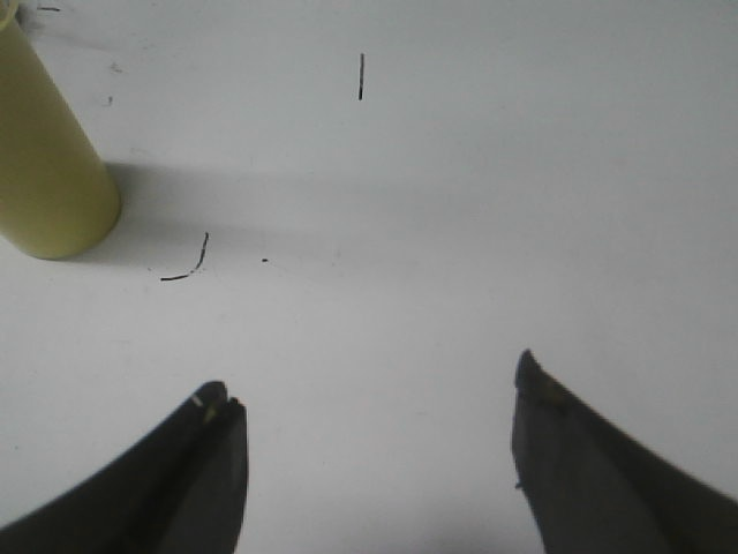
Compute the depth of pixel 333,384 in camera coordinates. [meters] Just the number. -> 0.298
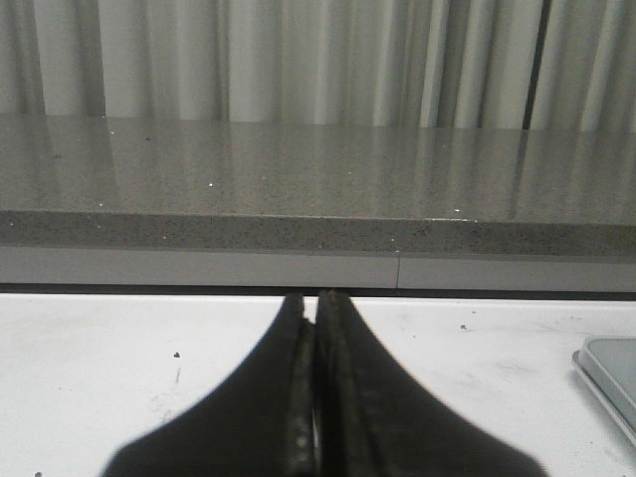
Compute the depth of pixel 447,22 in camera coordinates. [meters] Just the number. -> 1.025
